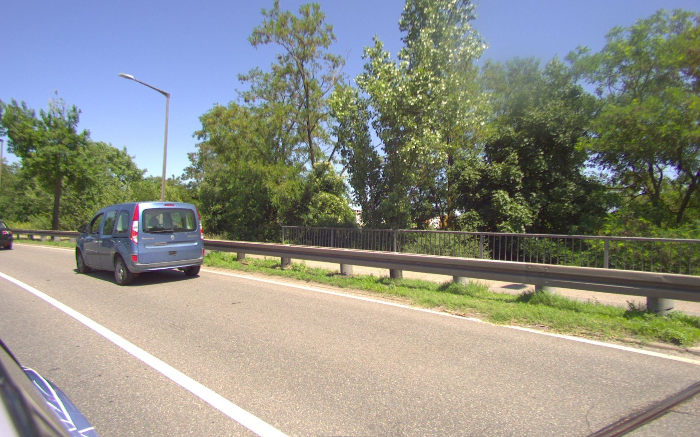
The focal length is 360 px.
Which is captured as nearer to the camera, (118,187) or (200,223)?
(200,223)

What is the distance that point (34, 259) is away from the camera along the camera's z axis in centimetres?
1279

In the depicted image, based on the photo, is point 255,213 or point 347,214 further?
point 255,213

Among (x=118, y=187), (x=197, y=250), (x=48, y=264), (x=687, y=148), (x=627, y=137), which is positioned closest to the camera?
(x=197, y=250)

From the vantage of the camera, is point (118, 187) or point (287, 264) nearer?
point (287, 264)

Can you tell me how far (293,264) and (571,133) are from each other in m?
9.70

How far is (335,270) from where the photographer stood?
8613 mm

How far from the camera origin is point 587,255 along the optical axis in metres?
9.04

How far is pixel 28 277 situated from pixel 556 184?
1519cm

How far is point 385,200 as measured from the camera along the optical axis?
11430 mm

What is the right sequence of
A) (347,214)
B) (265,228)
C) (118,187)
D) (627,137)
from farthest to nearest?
(118,187) > (265,228) > (347,214) > (627,137)

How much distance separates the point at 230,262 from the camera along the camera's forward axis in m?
10.2

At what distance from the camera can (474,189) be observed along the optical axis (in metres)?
12.6

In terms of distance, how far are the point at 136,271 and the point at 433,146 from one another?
740 centimetres

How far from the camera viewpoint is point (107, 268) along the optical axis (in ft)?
27.9

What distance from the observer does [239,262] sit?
1033 cm

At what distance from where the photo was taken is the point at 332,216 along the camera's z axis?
1321cm

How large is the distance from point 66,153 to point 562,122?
2363 cm

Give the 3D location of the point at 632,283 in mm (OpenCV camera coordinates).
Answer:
(3635, 809, 4595)

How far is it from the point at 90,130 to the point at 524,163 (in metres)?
24.6

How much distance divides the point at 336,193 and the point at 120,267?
876 cm

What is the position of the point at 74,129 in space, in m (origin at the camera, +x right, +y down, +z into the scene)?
(-16.06, -5.10, 21.61)

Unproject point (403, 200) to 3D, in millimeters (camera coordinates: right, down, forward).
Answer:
(1772, -488, 10952)
